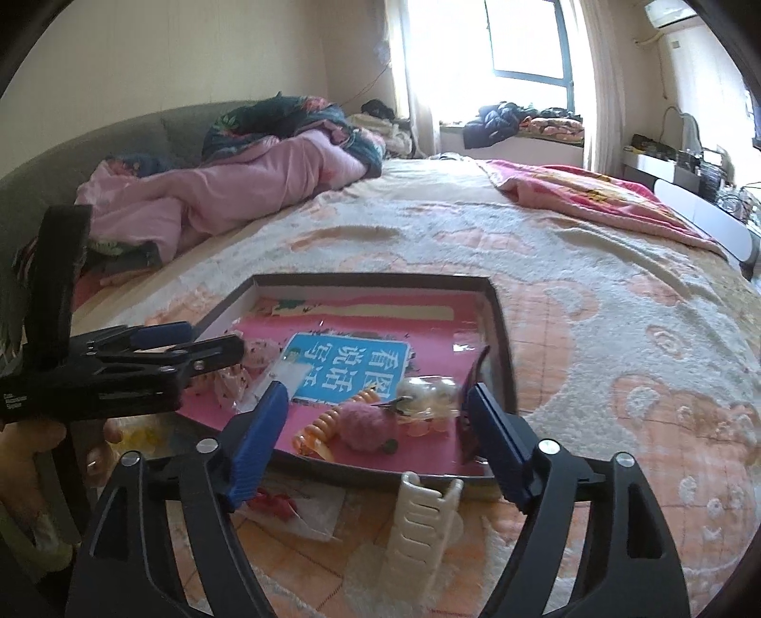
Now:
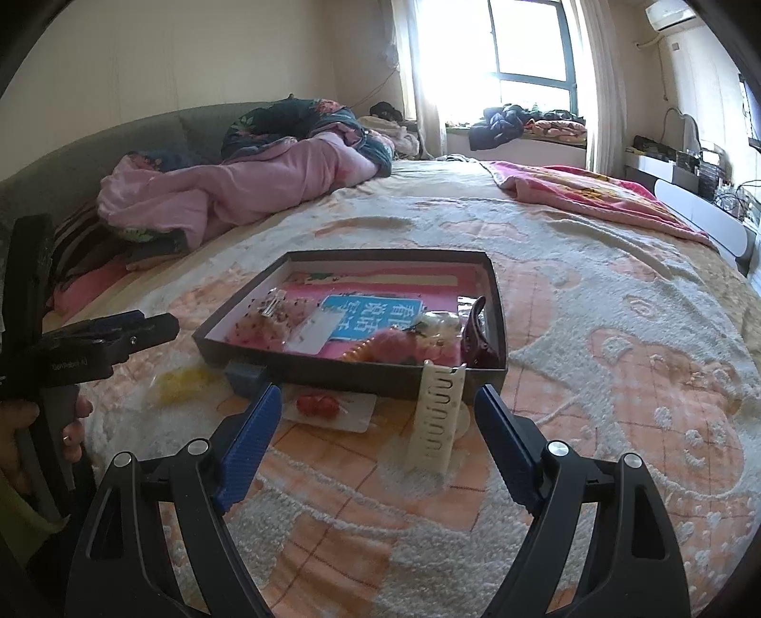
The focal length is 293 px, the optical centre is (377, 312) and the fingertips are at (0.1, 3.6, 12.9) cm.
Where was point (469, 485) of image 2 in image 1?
[454, 609]
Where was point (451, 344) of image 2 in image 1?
[443, 419]
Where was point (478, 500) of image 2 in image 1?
out of view
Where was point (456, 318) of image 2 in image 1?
[451, 383]
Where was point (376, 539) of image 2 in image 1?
out of view
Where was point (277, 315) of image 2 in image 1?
[230, 366]
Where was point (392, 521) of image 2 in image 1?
out of view
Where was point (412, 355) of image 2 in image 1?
[391, 438]
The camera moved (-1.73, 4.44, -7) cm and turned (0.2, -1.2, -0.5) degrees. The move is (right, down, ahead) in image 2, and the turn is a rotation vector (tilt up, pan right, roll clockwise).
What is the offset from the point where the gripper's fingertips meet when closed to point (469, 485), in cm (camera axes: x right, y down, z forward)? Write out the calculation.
Match in image 1: (454, 609)
Lens distortion: too large to triangulate
Estimated depth ≈ 15.4 cm
Right of the camera ≈ 5.8 cm
Down from the camera ≈ 10.9 cm
From the fingertips = (right, down, depth) - fingertips = (5.8, 10.9, 15.4) - (0.1, 3.6, 12.9) = (5.7, 7.3, 2.5) cm
Between the fingers? no
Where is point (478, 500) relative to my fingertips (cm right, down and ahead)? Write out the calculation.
Match in image 1: out of view, so can't triangulate
Estimated depth ≈ 14.3 cm
Right of the camera ≈ 6.1 cm
Down from the camera ≈ 11.5 cm
From the fingertips = (right, down, depth) - fingertips = (6.1, 11.5, 14.3) - (0.1, 3.6, 12.9) = (6.0, 7.9, 1.4) cm
Between the fingers? no
